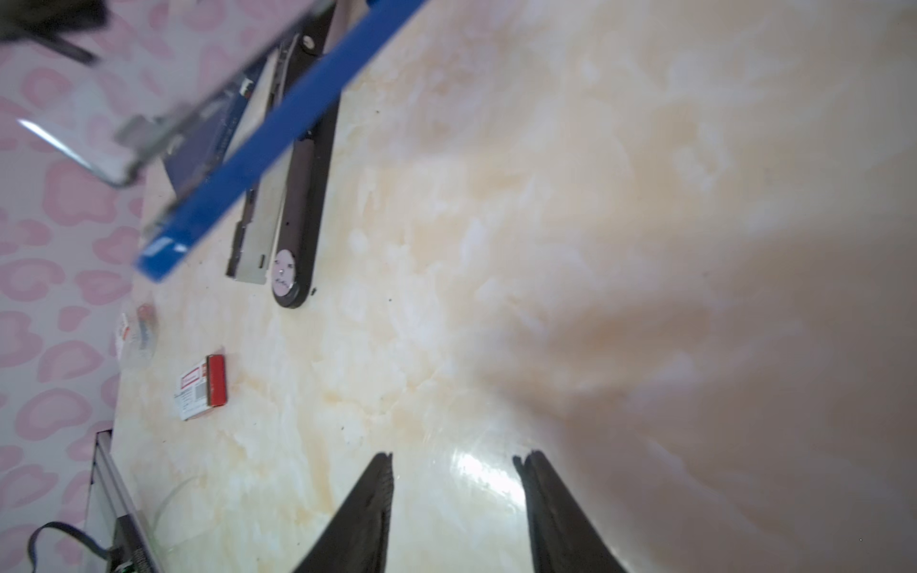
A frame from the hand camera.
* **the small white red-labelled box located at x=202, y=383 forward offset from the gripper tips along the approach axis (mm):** 145
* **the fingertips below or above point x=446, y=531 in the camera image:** above
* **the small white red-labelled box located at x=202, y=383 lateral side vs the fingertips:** left
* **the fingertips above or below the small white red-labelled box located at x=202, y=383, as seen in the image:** below
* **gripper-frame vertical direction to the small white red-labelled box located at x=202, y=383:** down
